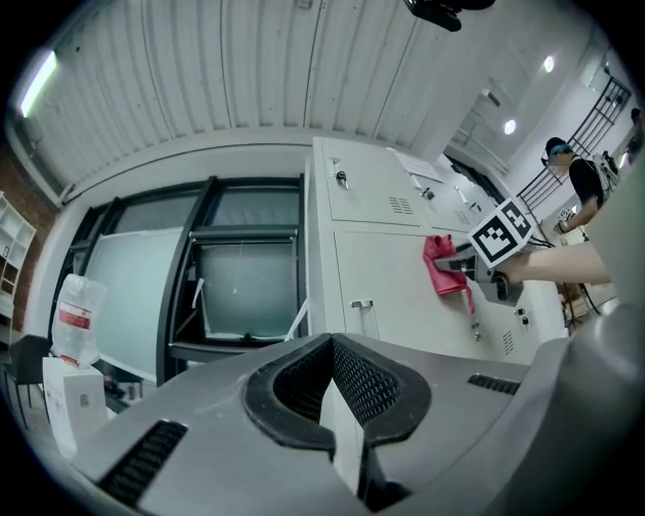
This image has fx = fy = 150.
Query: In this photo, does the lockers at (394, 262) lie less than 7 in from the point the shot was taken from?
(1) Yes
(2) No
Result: (2)
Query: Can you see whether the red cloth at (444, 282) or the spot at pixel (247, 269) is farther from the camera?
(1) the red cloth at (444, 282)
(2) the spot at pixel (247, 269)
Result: (2)
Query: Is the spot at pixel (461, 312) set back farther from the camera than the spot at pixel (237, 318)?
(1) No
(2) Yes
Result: (1)
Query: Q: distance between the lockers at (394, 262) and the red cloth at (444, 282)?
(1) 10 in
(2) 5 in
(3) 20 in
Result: (2)
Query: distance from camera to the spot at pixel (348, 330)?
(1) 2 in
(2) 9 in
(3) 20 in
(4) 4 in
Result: (2)
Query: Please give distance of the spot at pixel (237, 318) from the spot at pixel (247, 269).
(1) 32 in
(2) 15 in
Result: (2)
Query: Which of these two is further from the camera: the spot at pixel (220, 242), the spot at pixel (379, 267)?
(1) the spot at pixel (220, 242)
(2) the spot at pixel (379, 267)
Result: (1)
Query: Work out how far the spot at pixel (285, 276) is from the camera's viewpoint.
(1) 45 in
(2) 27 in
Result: (1)
